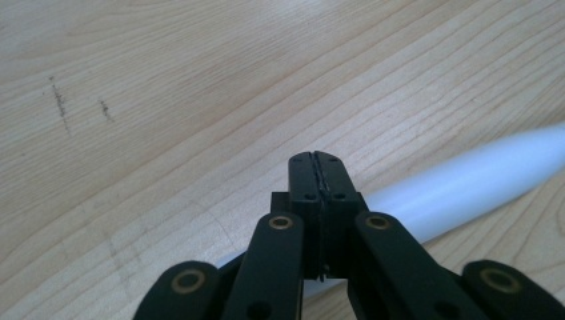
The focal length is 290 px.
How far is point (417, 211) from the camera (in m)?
0.10
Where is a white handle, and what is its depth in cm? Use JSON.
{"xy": [467, 183], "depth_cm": 12.1}
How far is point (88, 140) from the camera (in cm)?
14.7
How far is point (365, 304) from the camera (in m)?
0.07
